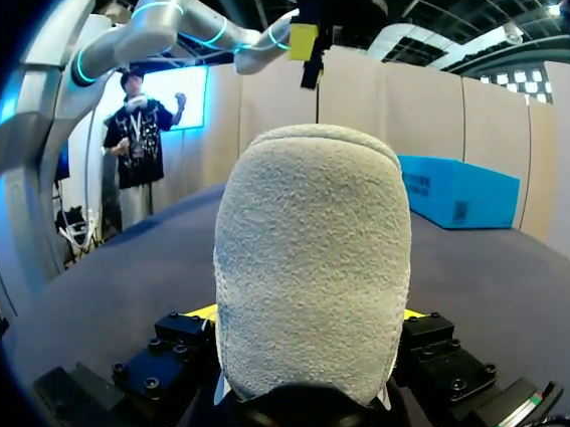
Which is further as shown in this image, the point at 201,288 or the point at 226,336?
the point at 201,288

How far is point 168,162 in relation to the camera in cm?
176.1

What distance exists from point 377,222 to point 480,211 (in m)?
0.470

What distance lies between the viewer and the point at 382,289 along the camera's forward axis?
0.057m

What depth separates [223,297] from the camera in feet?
0.213

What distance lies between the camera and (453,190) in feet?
1.016

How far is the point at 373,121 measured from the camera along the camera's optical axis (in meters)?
1.563

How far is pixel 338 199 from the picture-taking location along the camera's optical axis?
0.195 ft

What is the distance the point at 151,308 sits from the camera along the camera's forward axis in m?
0.147

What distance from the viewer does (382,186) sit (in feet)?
0.198

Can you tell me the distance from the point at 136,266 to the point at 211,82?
80.77 inches

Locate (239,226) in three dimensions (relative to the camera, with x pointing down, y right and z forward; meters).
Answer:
(0.004, -0.014, 0.066)

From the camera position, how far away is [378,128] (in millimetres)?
1585

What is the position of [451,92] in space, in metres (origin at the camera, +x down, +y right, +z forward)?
(-1.153, 1.472, 1.243)

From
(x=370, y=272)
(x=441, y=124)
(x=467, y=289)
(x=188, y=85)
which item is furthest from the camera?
(x=188, y=85)

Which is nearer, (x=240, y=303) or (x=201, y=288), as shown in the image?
(x=240, y=303)

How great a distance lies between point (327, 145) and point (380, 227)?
0.031 metres

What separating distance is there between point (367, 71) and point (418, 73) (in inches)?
19.74

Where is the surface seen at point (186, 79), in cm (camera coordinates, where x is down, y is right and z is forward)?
(-128.8, -97.6, 158.2)

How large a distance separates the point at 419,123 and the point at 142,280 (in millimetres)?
2024

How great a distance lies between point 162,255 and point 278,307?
0.253 meters

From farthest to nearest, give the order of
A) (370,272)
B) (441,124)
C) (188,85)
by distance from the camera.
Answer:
(188,85), (441,124), (370,272)

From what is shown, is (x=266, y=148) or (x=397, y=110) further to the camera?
(x=397, y=110)
